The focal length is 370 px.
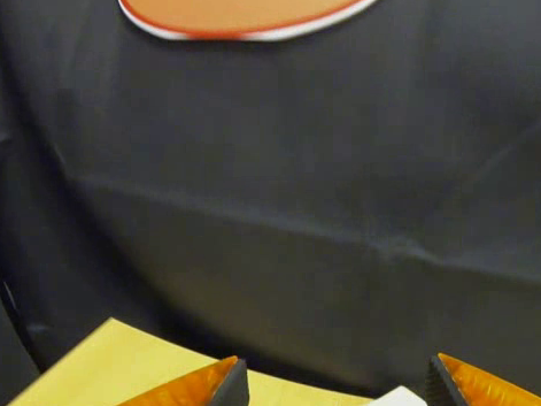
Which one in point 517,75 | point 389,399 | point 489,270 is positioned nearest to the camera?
point 517,75

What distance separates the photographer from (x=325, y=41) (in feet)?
0.75

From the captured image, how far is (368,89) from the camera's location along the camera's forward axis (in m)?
0.23

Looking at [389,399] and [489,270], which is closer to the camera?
[489,270]

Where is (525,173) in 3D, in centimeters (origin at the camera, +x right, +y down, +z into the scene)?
(16.6, -2.5, 19.9)

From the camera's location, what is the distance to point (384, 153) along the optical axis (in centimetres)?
23.7

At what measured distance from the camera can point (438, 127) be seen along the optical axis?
0.712 feet

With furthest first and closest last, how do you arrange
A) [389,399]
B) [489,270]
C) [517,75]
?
[389,399]
[489,270]
[517,75]

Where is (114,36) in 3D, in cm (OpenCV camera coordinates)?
(-15.2, -17.0, 28.4)

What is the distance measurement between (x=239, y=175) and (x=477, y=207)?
177mm

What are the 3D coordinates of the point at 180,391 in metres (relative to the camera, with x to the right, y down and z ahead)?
(-0.034, 0.072, 0.109)

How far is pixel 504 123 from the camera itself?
0.645 ft

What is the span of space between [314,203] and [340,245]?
0.04m

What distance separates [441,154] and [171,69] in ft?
0.72

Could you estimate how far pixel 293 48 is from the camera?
0.781 feet

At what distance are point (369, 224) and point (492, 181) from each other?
0.10 m

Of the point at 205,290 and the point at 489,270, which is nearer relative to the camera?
the point at 489,270

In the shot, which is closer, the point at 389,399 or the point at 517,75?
the point at 517,75

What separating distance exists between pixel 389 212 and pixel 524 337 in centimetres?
17.2

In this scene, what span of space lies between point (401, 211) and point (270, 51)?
0.526 feet

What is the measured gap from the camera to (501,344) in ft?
0.79

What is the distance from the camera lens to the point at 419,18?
200 mm

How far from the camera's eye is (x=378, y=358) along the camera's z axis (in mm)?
296
